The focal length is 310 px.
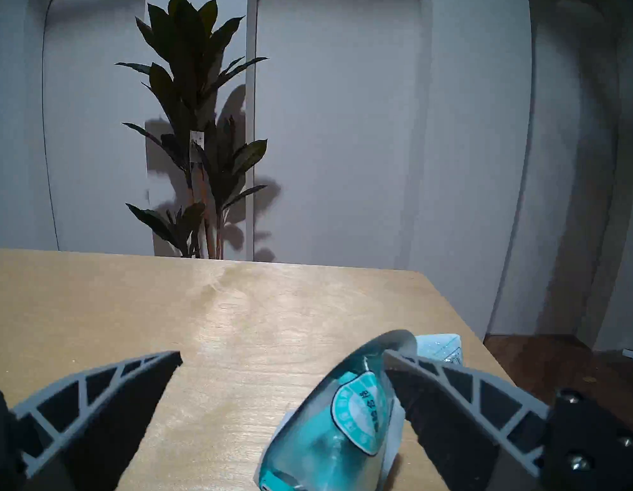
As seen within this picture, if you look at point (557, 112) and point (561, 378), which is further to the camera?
point (557, 112)

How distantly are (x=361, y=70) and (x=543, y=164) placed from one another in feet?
3.545

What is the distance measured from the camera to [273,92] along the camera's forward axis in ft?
4.966

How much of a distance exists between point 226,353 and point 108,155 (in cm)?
177.7

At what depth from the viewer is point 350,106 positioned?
1.526m

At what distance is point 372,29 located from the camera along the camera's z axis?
1.434m

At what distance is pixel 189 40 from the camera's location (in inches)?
40.10

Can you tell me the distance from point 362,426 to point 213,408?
133mm

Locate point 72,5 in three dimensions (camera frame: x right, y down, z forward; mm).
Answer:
(-1342, -1400, 1337)

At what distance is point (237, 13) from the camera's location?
1.245 meters

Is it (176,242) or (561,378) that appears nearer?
(176,242)

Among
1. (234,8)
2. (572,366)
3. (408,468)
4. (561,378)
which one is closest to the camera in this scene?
(408,468)

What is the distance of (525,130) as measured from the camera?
136.5 cm

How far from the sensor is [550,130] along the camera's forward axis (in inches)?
60.89

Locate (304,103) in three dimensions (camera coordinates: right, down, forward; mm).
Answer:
(-51, -705, 1525)

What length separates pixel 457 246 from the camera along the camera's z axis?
4.922 ft

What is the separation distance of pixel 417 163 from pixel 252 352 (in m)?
1.407
